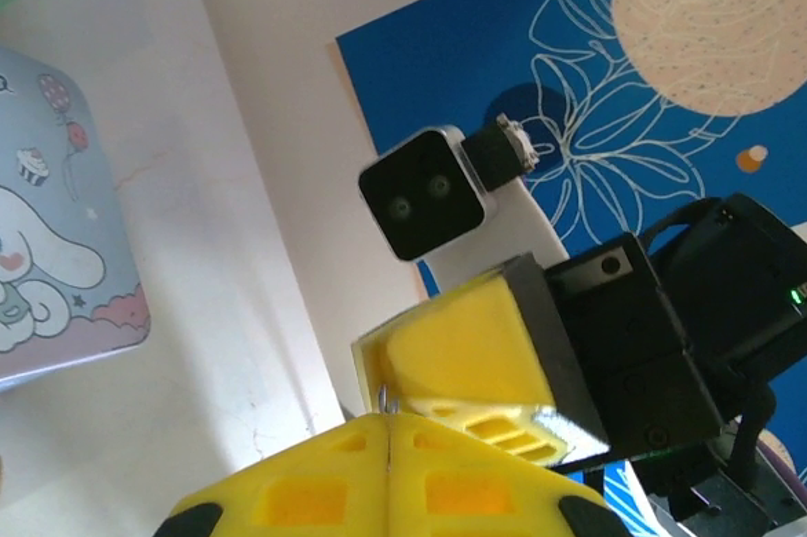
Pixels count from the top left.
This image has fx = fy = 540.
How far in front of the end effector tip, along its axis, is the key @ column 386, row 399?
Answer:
2.0 cm.
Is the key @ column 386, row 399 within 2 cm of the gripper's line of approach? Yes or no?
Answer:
Yes.
